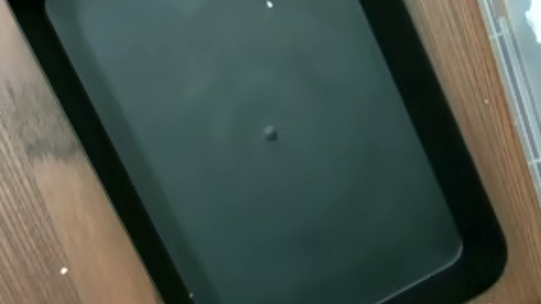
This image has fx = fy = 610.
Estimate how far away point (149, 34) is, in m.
0.338
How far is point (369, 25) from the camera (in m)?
0.368
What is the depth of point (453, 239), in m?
0.388
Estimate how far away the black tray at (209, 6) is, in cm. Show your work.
True span ~ 19.5 cm
Opposite edges: (110, 192), (418, 38)
Apparent span = sqrt((418 - 110)**2 + (192 - 38)**2) = 344 px
Distance from the camera = focal length * true span / apparent span = 610 * 19.5 / 344 = 34.6 cm
